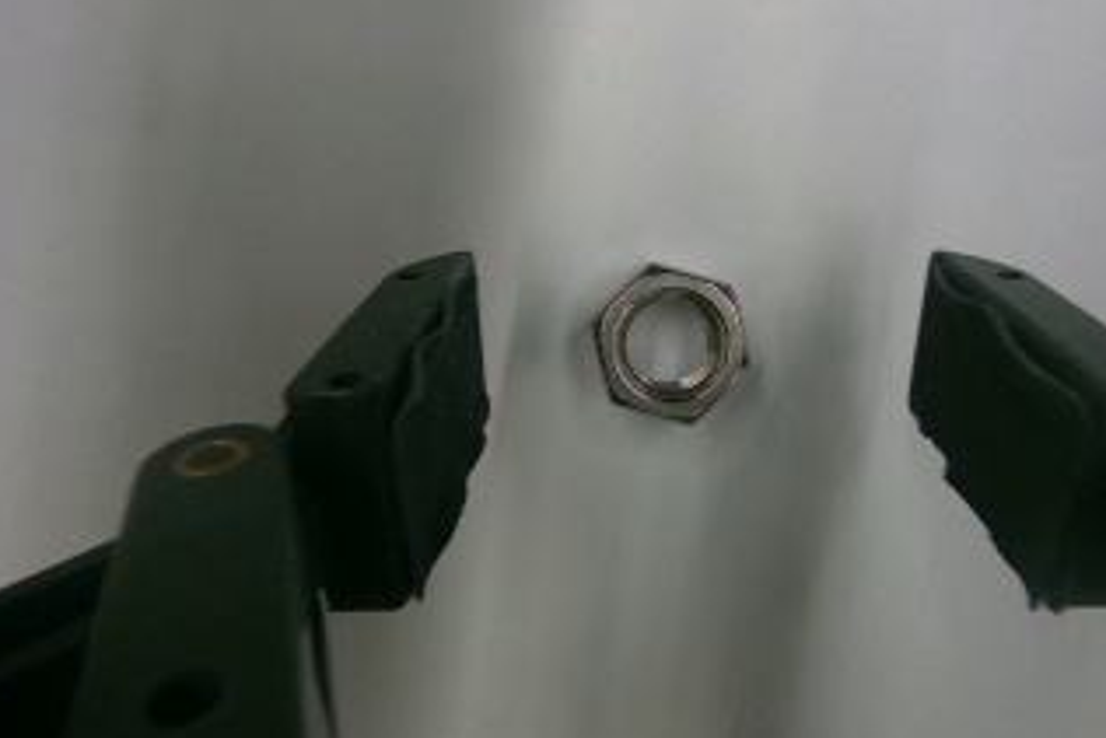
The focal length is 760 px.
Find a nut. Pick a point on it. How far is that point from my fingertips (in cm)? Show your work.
Where the fingertips would meet: at (715, 349), depth ≈ 11.2 cm
Nut: at (680, 396), depth ≈ 11.0 cm
Ahead = object depth - fingertip depth = 11.0 - 11.2 = -0.2 cm
Right of the fingertips ≈ -0.5 cm
Down from the fingertips ≈ 0.7 cm
Total distance = sqrt(ahead^2 + right^2 + down^2) = sqrt((-0.2)^2 + (-0.5)^2 + 0.7^2) = 0.9 cm
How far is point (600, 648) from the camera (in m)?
0.126
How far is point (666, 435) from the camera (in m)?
0.124
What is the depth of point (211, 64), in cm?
11.5
